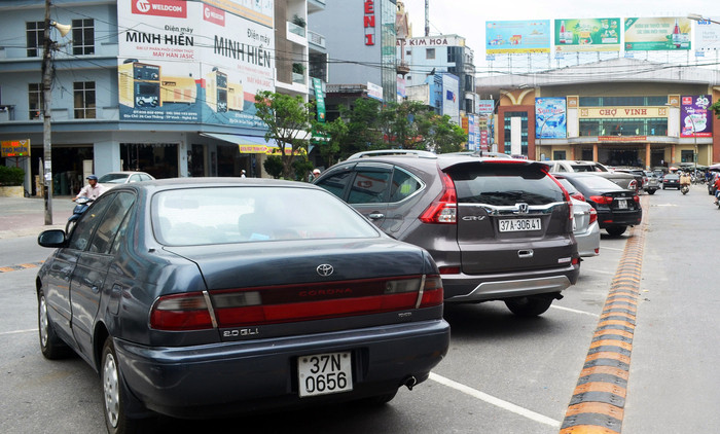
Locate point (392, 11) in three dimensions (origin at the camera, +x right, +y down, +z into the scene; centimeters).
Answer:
(337, -2132, 7644)

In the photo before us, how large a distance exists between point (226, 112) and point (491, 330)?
37.7 metres

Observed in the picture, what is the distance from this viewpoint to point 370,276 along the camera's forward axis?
377 cm

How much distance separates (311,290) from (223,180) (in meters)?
1.41

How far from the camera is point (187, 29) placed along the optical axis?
39969 mm

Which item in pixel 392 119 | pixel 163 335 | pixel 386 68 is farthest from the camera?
pixel 386 68

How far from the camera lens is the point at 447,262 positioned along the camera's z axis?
6168mm

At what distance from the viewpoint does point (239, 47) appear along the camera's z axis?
4403 centimetres

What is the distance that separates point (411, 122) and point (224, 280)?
56.5 m

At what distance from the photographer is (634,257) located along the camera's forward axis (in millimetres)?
12336

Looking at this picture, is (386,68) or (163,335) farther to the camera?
(386,68)

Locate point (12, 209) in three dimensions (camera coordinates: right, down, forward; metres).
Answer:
(-13.45, -0.30, 28.50)

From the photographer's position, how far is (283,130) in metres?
43.7

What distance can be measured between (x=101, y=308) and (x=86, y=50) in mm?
38723

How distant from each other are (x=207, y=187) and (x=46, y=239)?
157cm

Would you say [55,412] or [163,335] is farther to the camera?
[55,412]

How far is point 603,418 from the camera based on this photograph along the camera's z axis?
4.25 meters

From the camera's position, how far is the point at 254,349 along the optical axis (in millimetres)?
3414

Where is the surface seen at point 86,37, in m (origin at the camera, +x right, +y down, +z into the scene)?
(-14.58, -9.58, 39.28)

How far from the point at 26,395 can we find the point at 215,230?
2.02m

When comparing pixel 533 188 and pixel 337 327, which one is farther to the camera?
pixel 533 188

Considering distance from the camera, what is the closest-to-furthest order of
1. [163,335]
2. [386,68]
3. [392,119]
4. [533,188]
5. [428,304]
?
1. [163,335]
2. [428,304]
3. [533,188]
4. [392,119]
5. [386,68]

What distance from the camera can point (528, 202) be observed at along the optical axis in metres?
6.60
